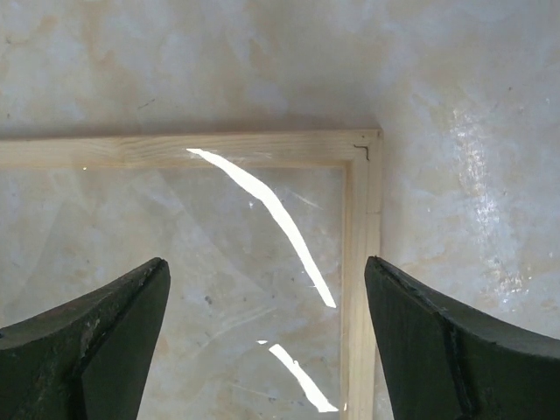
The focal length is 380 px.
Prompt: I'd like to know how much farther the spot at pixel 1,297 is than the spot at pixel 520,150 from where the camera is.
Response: 0.11 metres

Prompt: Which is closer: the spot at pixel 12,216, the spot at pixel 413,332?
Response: the spot at pixel 413,332

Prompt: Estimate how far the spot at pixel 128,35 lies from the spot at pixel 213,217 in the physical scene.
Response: 0.12 metres

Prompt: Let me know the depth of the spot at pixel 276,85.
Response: 0.20 metres

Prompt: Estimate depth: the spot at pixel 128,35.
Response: 0.21 metres

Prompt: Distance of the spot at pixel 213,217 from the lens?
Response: 0.23 metres

